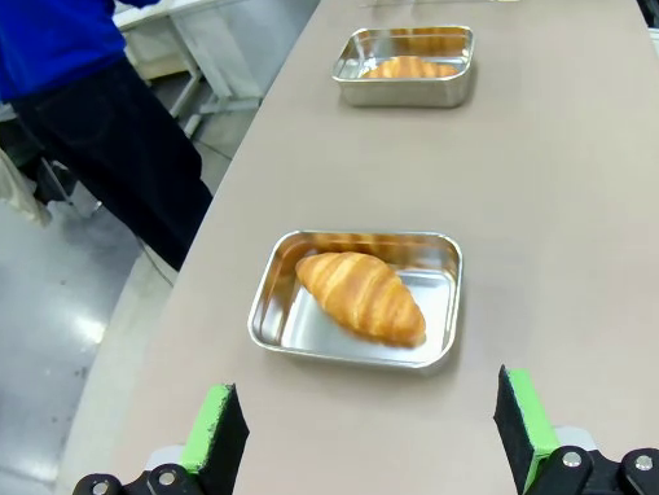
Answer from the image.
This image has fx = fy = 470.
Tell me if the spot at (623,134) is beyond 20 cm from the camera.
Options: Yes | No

Yes

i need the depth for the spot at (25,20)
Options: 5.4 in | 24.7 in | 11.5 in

24.7 in

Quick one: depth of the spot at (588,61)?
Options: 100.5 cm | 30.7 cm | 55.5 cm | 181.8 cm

55.5 cm

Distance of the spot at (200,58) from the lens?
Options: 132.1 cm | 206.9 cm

206.9 cm

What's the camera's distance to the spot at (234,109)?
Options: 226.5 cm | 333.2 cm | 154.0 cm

226.5 cm

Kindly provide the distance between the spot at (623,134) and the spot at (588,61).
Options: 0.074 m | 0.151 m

0.151 m

